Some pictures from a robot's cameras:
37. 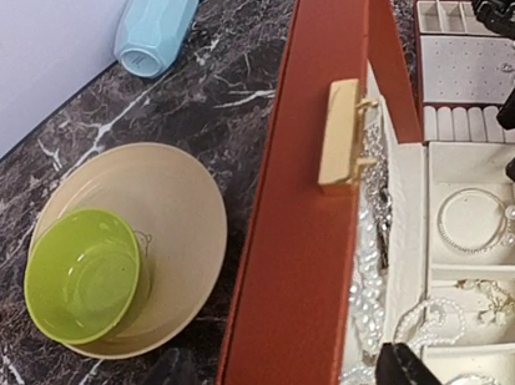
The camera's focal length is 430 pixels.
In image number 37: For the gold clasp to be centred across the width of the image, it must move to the left.
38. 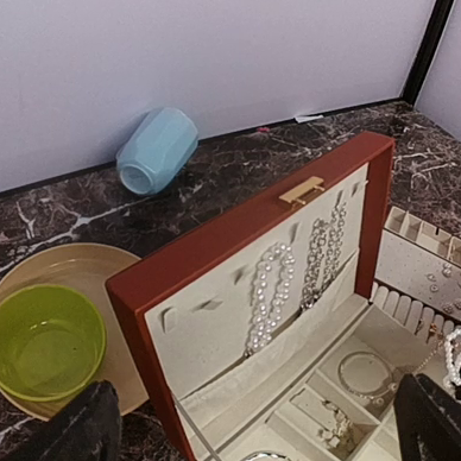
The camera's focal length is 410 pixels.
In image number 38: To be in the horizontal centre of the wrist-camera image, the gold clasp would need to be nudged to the left.
